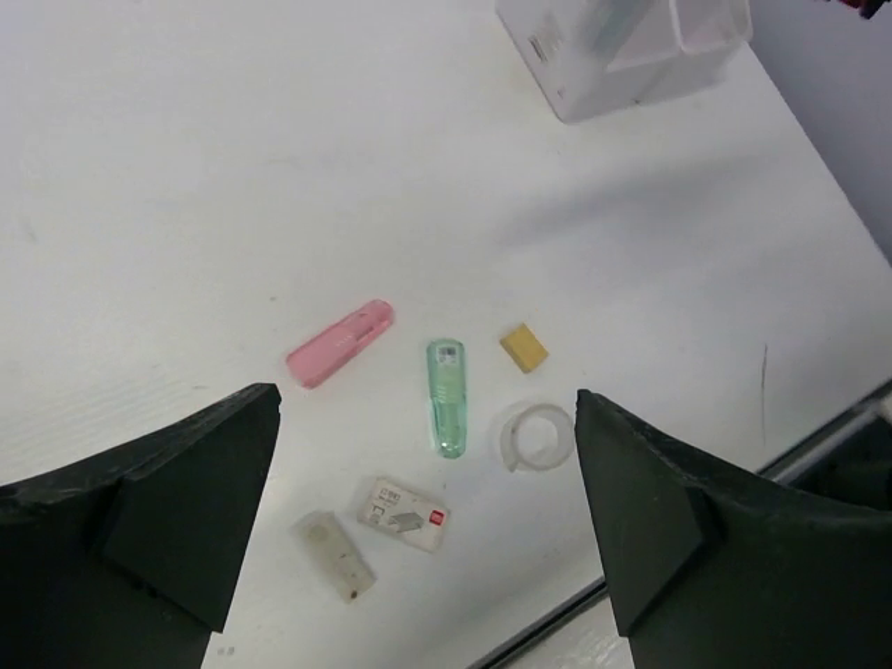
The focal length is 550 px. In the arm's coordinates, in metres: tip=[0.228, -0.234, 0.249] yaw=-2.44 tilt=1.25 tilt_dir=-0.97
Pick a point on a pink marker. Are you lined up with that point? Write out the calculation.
Pink marker: pixel (342, 340)
Spot straight below the gripper: (332, 481)
Error right in the picture ≈ -0.002 m
Error up in the picture ≈ 0.093 m
Picture right, in the arm's axes = (cos(yaw), sin(yaw)) = (cos(-2.44), sin(-2.44)) = (-0.764, -0.645)
Picture up, in the arm's axes = (-sin(yaw), cos(yaw)) = (0.645, -0.764)
Move = error right × picture right + error up × picture up = -0.002 × (-0.764, -0.645) + 0.093 × (0.645, -0.764) = (0.062, -0.070) m
Goal = tip + move = (0.228, -0.234) + (0.062, -0.070) = (0.290, -0.304) m
Distance to move = √(0.062² + (-0.070)²) = 0.094 m
Lined up (within 0.02 m)? 0.094 ≥ 0.02, so no
